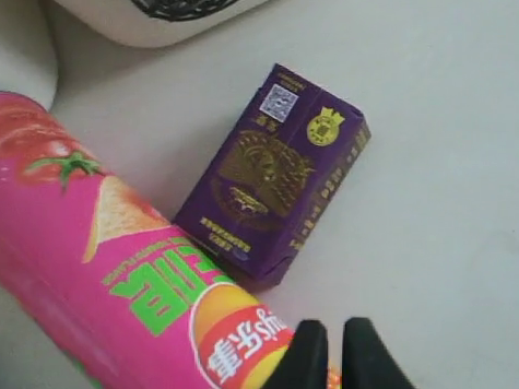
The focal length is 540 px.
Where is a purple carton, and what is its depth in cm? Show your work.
Location: (275, 171)
Endpoints: (219, 261), (330, 93)
Size in pixels = √((330 - 219)² + (261 - 93)²) = 201 px
Physical size ≈ 8.6 cm
Depth = focal length × physical size / size in pixels = 540 × 8.6 / 201 = 23.1 cm
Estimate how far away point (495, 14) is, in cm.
26.5
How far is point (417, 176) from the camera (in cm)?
25.6
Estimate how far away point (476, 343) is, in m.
0.236
